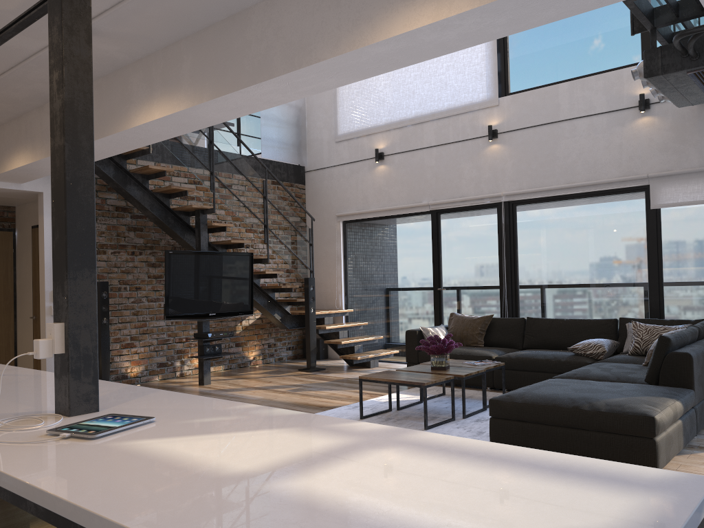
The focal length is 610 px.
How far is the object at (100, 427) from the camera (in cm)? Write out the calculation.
Edges: (47, 433), (154, 418)
True size ≈ 30.8 cm
Apparent size = √((154 - 47)² + (433 - 418)²) = 108 px
Distance from the camera = focal length · true size / apparent size = 610 · 30.8 / 108 = 174.0 cm
